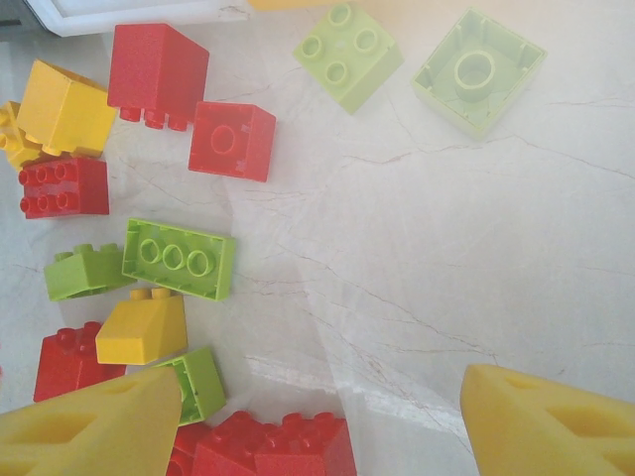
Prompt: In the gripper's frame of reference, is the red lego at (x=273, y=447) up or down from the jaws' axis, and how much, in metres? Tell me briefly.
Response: It's 0.078 metres down.

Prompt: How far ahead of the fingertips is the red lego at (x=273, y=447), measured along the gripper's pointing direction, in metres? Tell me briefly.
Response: Around 0.040 metres to go.

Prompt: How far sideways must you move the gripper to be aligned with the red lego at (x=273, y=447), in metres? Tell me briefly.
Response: 0.018 metres left to line up with the red lego at (x=273, y=447).

